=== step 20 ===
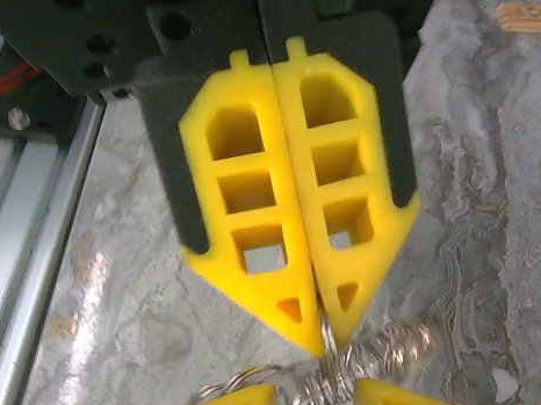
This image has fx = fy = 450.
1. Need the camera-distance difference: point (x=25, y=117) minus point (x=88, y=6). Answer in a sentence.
Measured from the camera, point (x=25, y=117) sits behind point (x=88, y=6) by 0.249 m.
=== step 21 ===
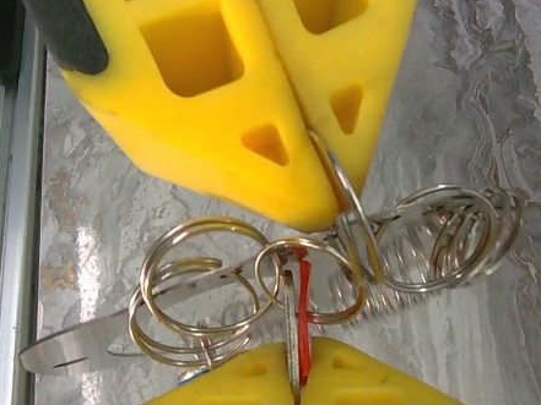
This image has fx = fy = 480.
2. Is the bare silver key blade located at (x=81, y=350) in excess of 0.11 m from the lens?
yes
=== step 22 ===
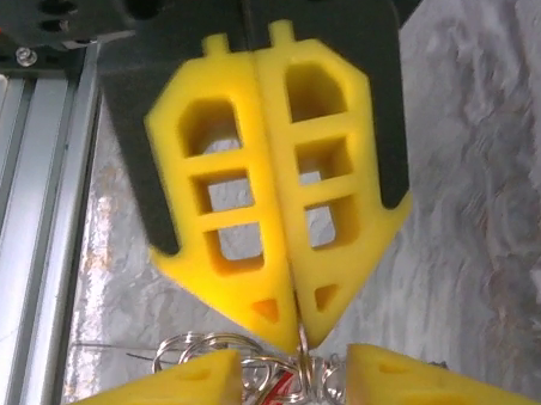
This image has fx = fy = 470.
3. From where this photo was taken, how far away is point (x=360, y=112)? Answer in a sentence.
Point (x=360, y=112) sits 0.085 m from the camera.
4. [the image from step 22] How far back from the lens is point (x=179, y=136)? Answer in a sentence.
The depth of point (x=179, y=136) is 0.083 m.
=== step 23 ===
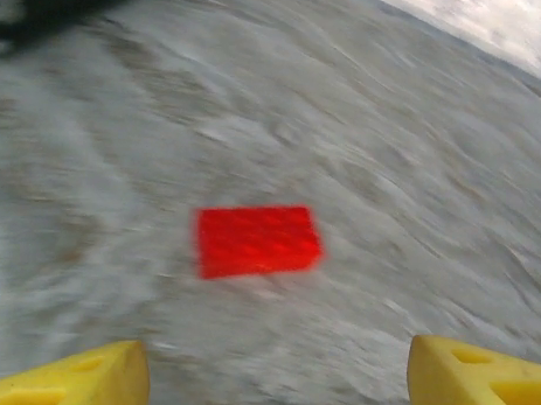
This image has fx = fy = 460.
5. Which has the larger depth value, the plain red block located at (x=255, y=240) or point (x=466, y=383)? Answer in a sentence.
Between the plain red block located at (x=255, y=240) and point (x=466, y=383), the one lying at greater depth is the plain red block located at (x=255, y=240).
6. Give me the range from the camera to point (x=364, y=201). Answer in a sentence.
From the lens, point (x=364, y=201) is about 0.294 m away.
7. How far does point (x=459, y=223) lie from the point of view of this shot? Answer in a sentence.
Looking through the camera, point (x=459, y=223) is about 0.305 m away.
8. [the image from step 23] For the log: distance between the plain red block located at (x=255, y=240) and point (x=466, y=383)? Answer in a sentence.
Measured in 3D, the distance from the plain red block located at (x=255, y=240) to point (x=466, y=383) is 0.166 m.
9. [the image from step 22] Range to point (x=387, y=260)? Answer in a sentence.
The range from the camera to point (x=387, y=260) is 0.295 m.
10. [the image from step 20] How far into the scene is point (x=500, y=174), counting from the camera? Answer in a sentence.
Relative to the camera, point (x=500, y=174) sits at a depth of 0.366 m.
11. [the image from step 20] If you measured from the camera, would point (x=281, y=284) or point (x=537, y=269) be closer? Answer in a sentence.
Between point (x=281, y=284) and point (x=537, y=269), the one closer to the camera is point (x=281, y=284).
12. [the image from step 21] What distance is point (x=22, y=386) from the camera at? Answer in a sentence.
Relative to the camera, point (x=22, y=386) sits at a depth of 0.232 m.
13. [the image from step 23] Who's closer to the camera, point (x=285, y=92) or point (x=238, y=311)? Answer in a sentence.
When point (x=285, y=92) and point (x=238, y=311) are compared by distance to the camera, the closer is point (x=238, y=311).
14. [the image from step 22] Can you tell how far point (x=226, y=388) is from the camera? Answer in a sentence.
Looking through the camera, point (x=226, y=388) is about 0.079 m away.
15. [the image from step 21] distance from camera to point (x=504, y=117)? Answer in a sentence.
The range from the camera to point (x=504, y=117) is 0.294 m.
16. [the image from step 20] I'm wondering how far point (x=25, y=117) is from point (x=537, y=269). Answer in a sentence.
The distance separating point (x=537, y=269) and point (x=25, y=117) is roughly 0.392 m.
